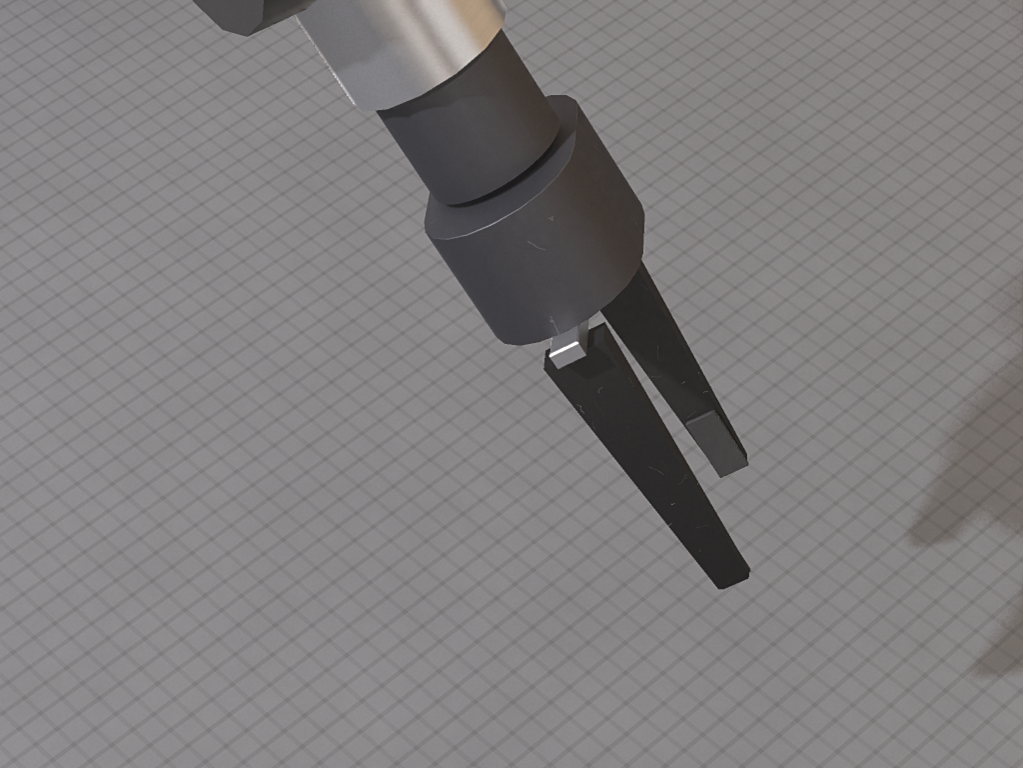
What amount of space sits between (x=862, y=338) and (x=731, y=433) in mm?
169

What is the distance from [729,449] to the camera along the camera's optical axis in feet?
3.254

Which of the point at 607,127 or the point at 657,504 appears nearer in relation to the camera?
the point at 657,504

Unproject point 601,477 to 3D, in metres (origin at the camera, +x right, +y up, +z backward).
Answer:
(0.035, -0.036, -1.092)

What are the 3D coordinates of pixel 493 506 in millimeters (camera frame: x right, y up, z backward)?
(-7, -47, -1082)

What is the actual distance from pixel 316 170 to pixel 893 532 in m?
0.308

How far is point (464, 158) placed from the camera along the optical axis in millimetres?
876

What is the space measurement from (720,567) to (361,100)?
19.9 centimetres

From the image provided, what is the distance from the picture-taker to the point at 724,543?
92.8 cm

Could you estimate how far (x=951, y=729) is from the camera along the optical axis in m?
1.010

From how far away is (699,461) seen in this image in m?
1.097

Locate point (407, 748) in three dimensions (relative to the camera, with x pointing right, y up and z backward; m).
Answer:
(-0.037, -0.131, -1.006)

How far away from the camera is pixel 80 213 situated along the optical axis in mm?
1195

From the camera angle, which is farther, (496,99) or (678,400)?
(678,400)

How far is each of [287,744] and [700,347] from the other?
0.251 m

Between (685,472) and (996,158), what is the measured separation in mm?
362

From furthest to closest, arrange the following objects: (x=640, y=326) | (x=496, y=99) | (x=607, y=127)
(x=607, y=127) > (x=640, y=326) > (x=496, y=99)

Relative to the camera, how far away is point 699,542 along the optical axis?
928 millimetres

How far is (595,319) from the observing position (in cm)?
115.0

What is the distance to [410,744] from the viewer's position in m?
1.007

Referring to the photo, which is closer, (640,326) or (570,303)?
(570,303)

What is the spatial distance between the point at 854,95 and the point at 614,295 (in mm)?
389

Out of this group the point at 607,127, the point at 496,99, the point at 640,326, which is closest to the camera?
the point at 496,99
